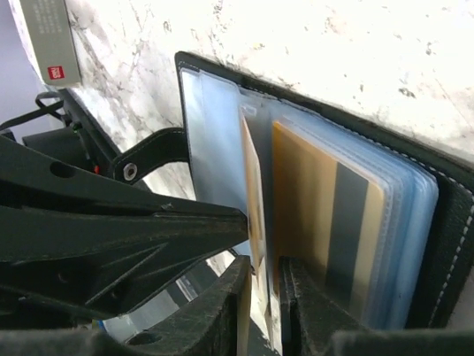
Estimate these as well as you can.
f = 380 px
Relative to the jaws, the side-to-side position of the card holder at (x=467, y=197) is 0.049 m right.
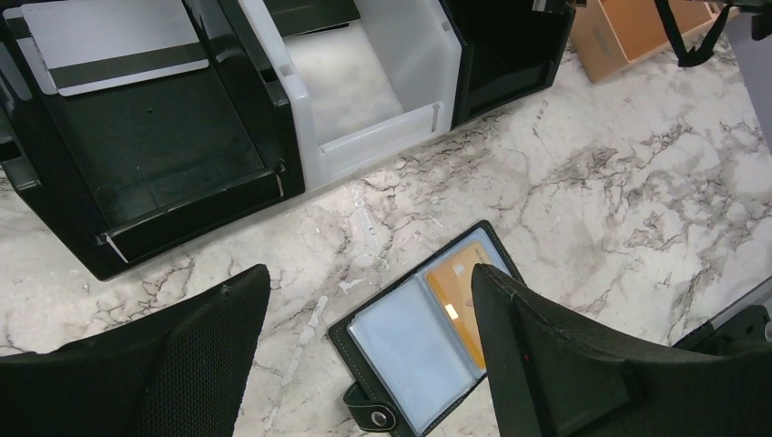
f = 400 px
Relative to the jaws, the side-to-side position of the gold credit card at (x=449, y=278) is 0.053 m right.
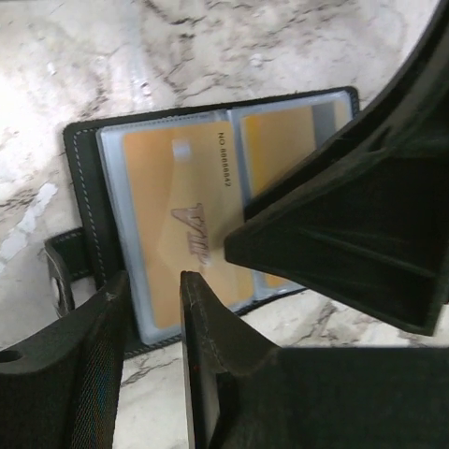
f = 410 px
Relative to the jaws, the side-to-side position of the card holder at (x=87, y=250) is 0.029 m left.
